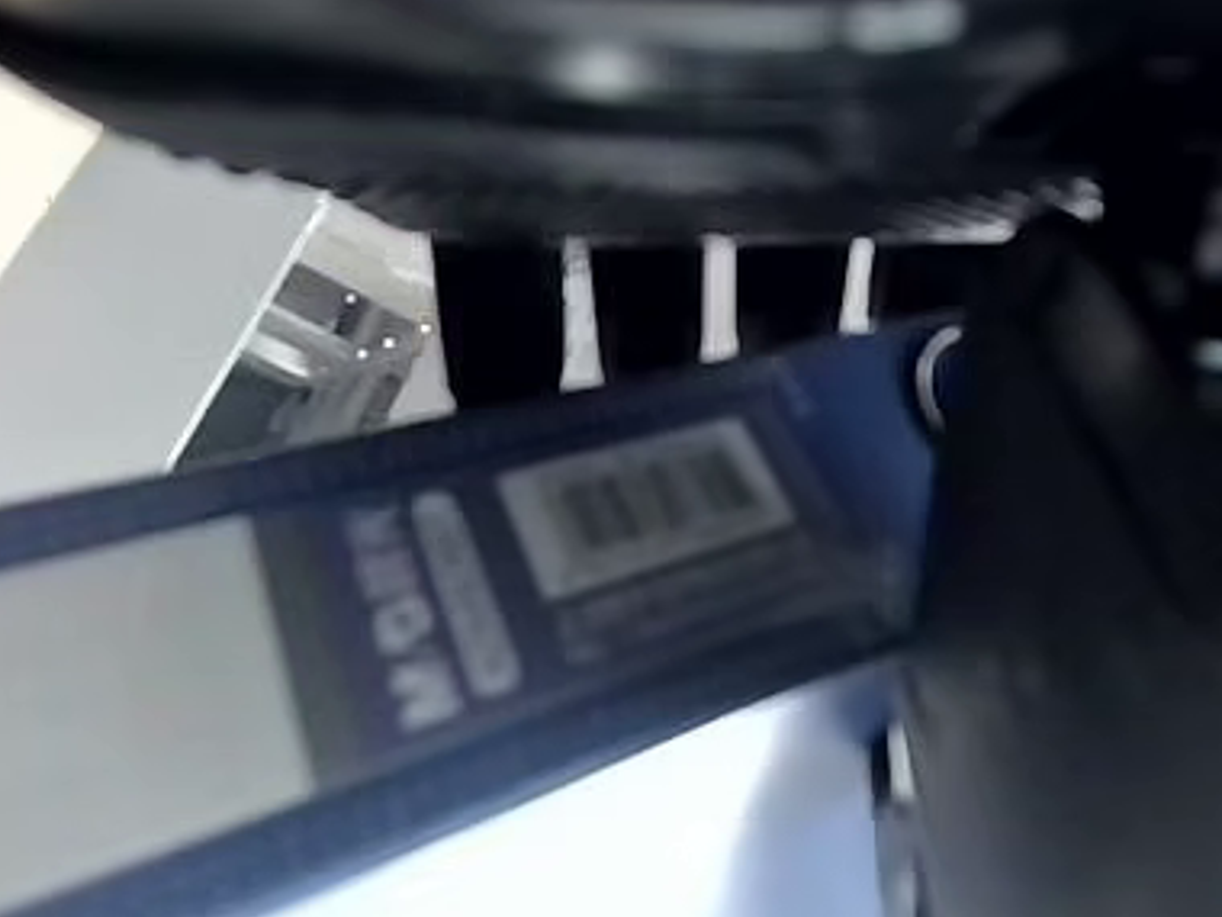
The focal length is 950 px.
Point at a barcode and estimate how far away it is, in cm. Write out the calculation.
Pixel: (628, 509)
Opposite edges: (522, 540), (768, 464)
Apparent span = sqrt((768 - 522)^2 + (540 - 464)^2) = 257 px
Physical span ≈ 2.3 cm
Depth = focal length * physical span / apparent span = 950 * 2.3 / 257 = 8.5 cm
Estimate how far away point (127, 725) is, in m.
0.070
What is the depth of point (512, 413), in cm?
8.9
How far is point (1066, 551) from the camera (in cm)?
5.2
